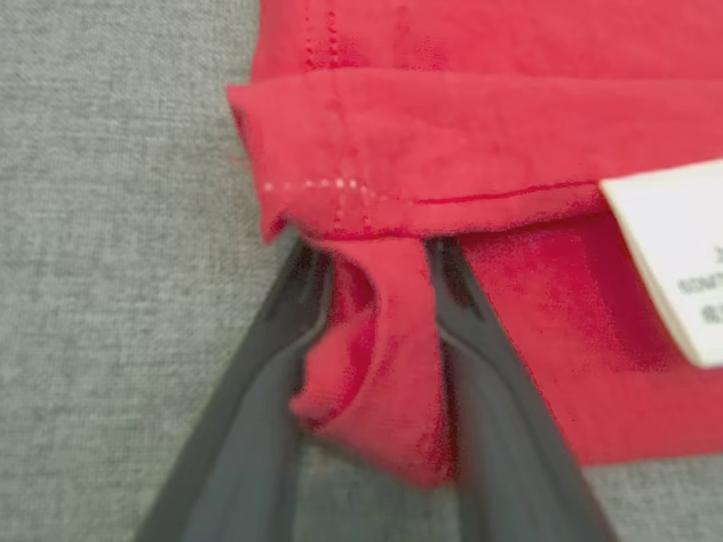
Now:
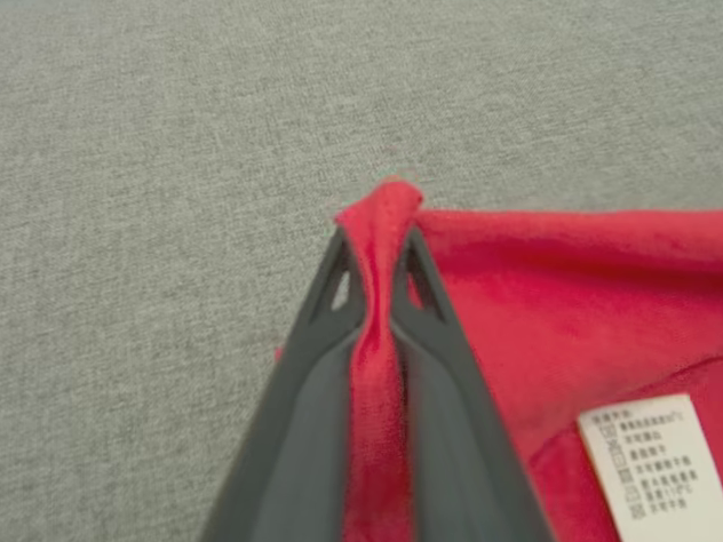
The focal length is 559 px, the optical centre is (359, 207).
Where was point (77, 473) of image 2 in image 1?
out of view
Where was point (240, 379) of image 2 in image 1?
out of view
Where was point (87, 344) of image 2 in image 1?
out of view
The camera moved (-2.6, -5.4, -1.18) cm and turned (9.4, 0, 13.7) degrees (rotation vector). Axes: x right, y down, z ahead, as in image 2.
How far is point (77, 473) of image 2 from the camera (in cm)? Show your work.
Match in image 1: out of view, so can't triangulate
Depth ≈ 11.9 cm
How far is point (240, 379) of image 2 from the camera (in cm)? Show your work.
Match in image 1: out of view, so can't triangulate
Depth ≈ 13.1 cm
